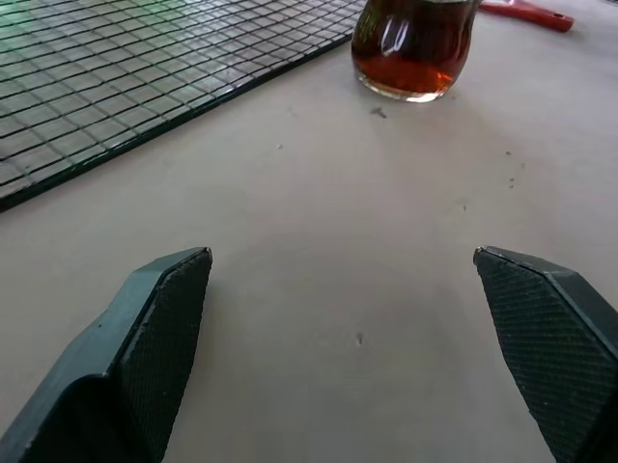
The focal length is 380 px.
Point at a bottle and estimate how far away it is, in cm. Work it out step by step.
Pixel: (415, 58)
Endpoints: (351, 51), (468, 51)
Apparent span = 468 - 351 = 117 px
True span ≈ 5.6 cm
Distance from the camera = focal length · true span / apparent span = 380 · 5.6 / 117 = 18.2 cm
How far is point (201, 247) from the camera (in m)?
0.103
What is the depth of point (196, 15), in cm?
21.3
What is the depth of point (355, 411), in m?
0.087
